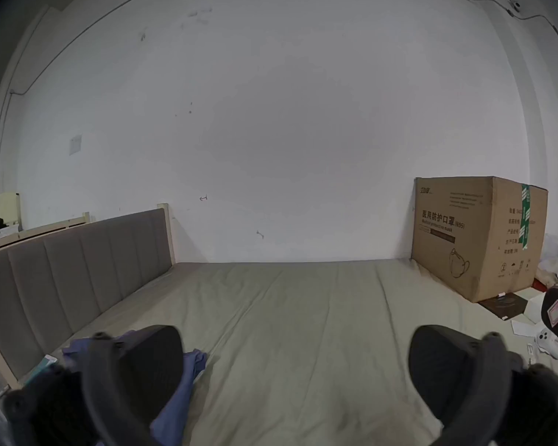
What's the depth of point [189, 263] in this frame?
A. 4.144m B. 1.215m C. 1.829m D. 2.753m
B
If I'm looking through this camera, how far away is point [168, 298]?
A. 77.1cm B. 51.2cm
A
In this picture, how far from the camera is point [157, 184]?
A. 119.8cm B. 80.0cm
A
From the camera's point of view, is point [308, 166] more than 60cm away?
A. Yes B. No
A
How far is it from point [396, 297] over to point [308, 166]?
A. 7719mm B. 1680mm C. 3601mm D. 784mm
D
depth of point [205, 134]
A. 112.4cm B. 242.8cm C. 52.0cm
A
